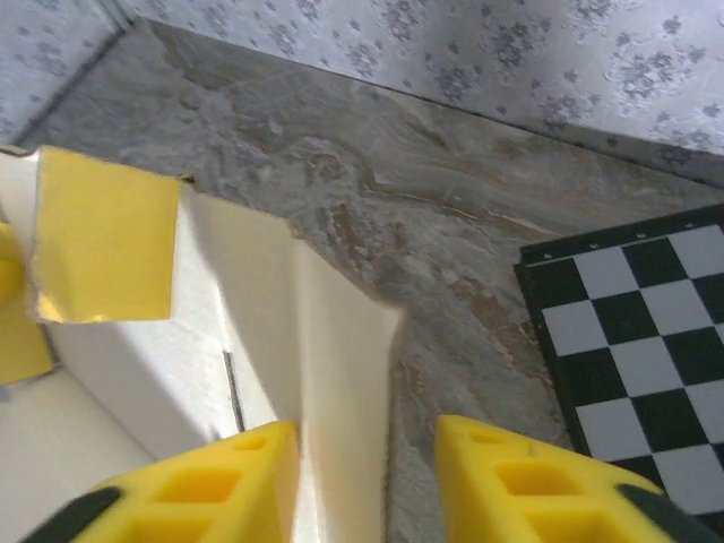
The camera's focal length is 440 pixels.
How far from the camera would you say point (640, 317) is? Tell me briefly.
Around 0.348 m.
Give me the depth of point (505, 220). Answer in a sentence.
I'd say 0.446 m.
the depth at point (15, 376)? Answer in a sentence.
The camera is 0.236 m from point (15, 376).
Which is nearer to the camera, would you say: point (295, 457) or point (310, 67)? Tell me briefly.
Point (295, 457), I think.
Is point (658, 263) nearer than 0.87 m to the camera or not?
Yes.
